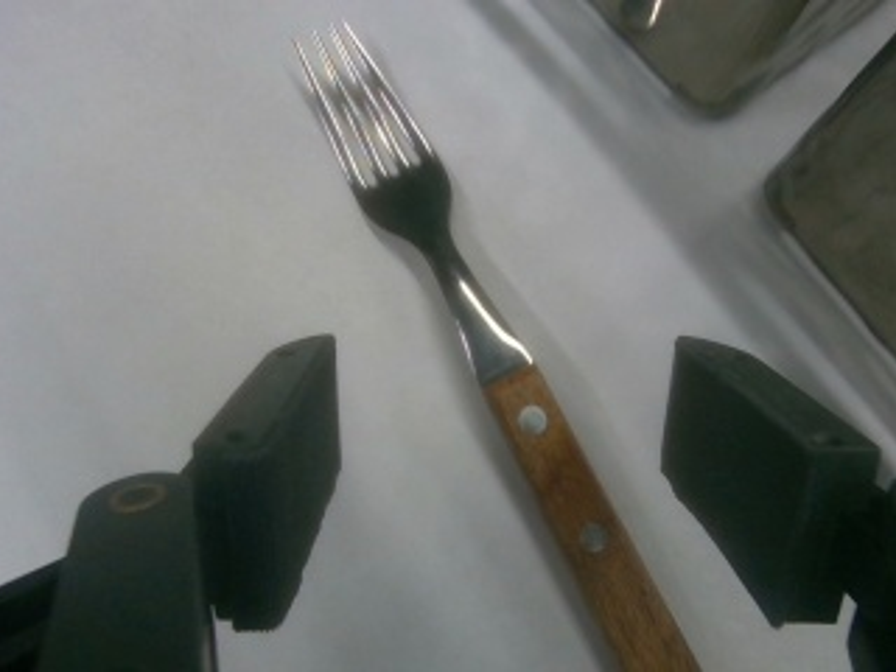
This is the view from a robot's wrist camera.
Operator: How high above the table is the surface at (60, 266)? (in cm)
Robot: Approximately 0.0 cm.
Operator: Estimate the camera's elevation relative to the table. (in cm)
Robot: Approximately 15.0 cm.
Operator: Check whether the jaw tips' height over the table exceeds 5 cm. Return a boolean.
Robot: False.
